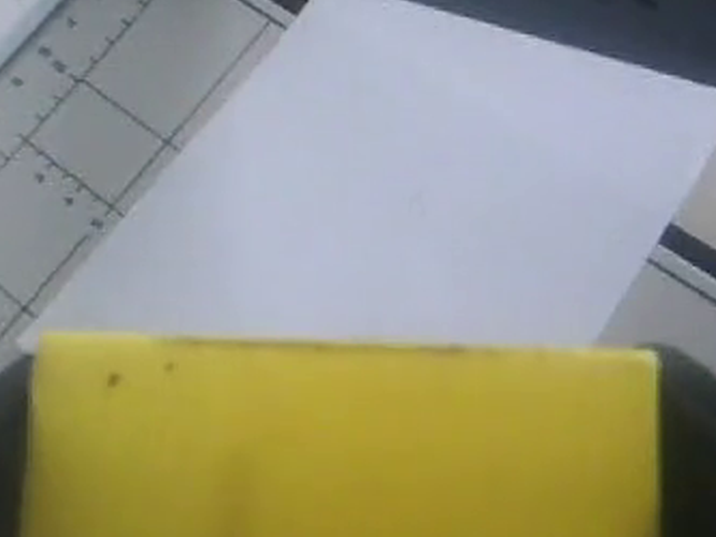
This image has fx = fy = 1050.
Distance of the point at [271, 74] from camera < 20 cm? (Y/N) N
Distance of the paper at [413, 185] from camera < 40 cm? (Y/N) Y
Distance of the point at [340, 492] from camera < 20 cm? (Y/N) Y
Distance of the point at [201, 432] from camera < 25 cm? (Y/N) Y
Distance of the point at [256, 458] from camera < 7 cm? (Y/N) N
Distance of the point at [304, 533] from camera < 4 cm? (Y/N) N
